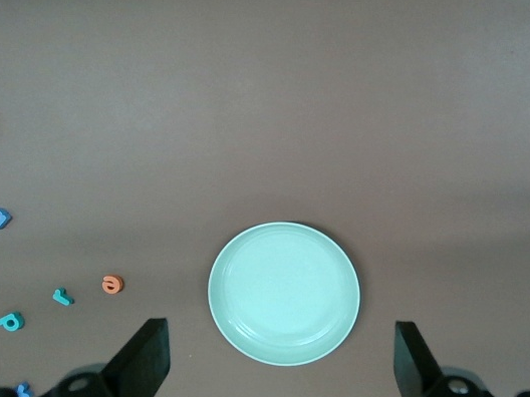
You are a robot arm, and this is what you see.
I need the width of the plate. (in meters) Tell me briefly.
Edge to edge, the plate spans 0.197m.
